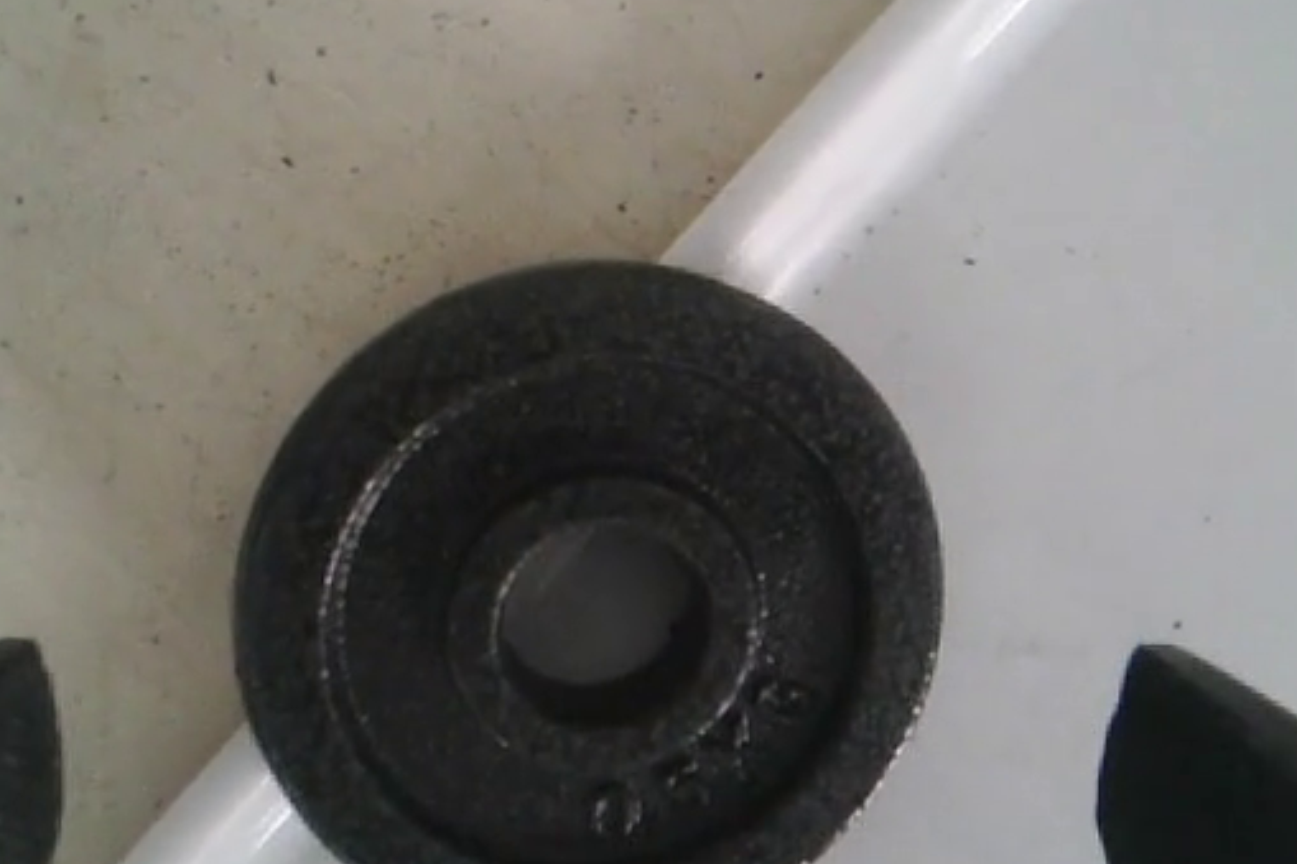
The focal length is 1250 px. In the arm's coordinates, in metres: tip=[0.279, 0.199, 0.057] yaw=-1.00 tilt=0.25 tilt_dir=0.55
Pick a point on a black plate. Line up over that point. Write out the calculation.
Black plate: pixel (589, 605)
Spot straight below the gripper: (583, 587)
Error right in the image ≈ 0.001 m
Error up in the image ≈ -0.003 m
Image right, in the arm's axes = (cos(yaw), sin(yaw)) = (cos(-1.00), sin(-1.00)) = (0.540, -0.841)
Image up, in the arm's axes = (-sin(yaw), cos(yaw)) = (0.841, 0.540)
Move = error right * image right + error up * image up = 0.001 * (0.540, -0.841) + (-0.003) * (0.841, 0.540) = (-0.002, -0.002) m
Target = tip + move = (0.279, 0.199) + (-0.002, -0.002) = (0.277, 0.197) m
Distance to move = sqrt((-0.002)^2 + (-0.002)^2) = 0.003 m
Lined up already (within 0.02 m)? 0.003 < 0.02, so yes
